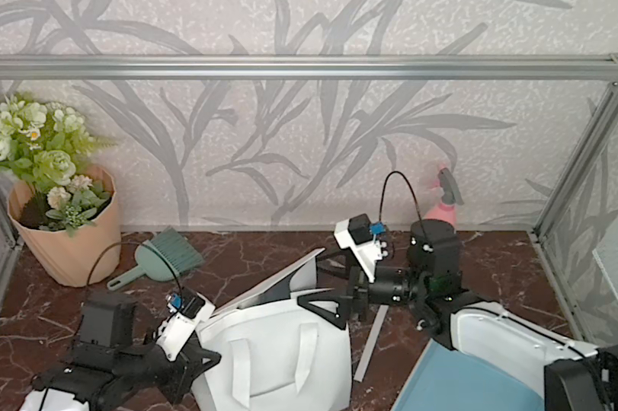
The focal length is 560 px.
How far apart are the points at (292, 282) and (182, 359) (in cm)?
20.6
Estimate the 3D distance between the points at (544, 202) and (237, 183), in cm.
67.2
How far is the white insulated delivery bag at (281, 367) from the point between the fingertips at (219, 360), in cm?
9.6
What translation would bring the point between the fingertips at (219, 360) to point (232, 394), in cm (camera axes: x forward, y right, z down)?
-1.9, 1.9, 4.6
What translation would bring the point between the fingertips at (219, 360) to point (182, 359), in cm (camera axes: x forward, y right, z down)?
-8.5, -4.4, -1.4
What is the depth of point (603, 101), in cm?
102.5
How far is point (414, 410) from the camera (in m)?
0.969
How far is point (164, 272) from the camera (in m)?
1.154
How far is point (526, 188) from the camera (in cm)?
120.0
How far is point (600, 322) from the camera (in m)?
1.099
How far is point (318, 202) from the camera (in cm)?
122.7
